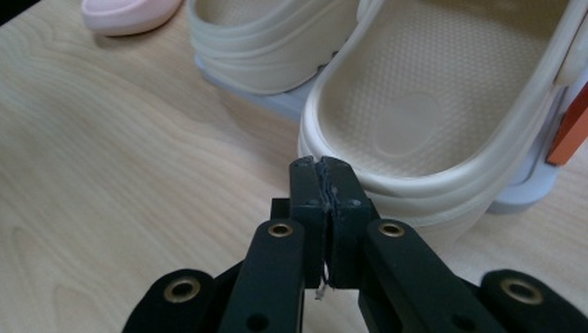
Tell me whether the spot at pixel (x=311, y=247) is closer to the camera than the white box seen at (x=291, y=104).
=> yes
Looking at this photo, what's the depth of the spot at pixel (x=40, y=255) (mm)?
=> 181 millimeters
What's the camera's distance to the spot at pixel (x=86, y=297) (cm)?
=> 16.3 centimeters
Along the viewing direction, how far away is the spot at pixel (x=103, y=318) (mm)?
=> 156 millimeters
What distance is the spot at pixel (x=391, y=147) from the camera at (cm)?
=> 13.7 centimeters
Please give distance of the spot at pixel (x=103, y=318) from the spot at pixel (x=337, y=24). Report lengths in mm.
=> 213 millimeters
